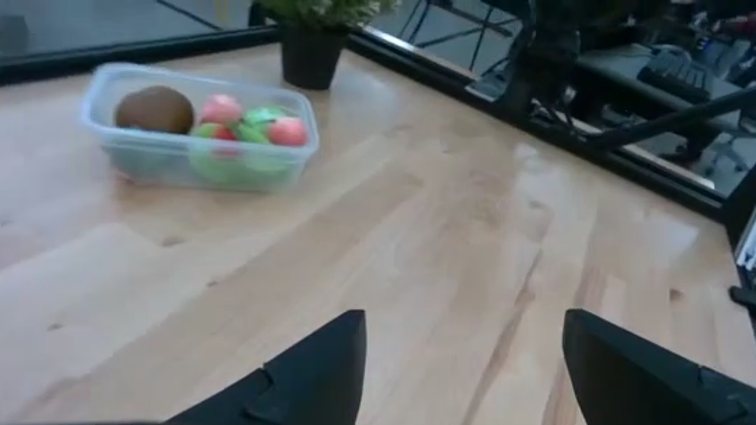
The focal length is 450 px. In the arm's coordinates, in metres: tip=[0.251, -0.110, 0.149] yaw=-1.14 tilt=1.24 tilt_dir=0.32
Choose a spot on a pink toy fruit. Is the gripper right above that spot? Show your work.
Pink toy fruit: pixel (287, 133)
Spot straight below the gripper: below the image
Gap right in the image ~ -0.100 m
Gap up in the image ~ 0.292 m
Image right, in the arm's axes = (cos(yaw), sin(yaw)) = (cos(-1.14), sin(-1.14)) = (0.418, -0.909)
Image up, in the arm's axes = (-sin(yaw), cos(yaw)) = (0.909, 0.418)
Move = gap right * image right + gap up * image up = -0.100 * (0.418, -0.909) + 0.292 * (0.909, 0.418) = (0.224, 0.213) m
Goal = tip + move = (0.251, -0.110) + (0.224, 0.213) = (0.475, 0.103) m
Distance to move = sqrt(0.224**2 + 0.213**2) = 0.309 m
Lined up (within 0.02 m)? 0.309 >= 0.02, so no
